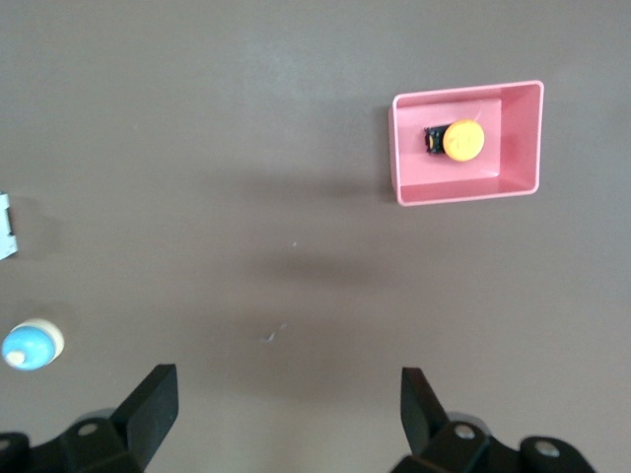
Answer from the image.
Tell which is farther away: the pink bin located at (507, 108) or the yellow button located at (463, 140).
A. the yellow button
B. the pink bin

B. the pink bin

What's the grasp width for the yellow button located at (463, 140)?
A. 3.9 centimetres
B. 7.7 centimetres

A. 3.9 centimetres

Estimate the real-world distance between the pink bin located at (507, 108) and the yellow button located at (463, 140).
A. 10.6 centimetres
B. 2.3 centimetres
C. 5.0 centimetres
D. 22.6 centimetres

A. 10.6 centimetres

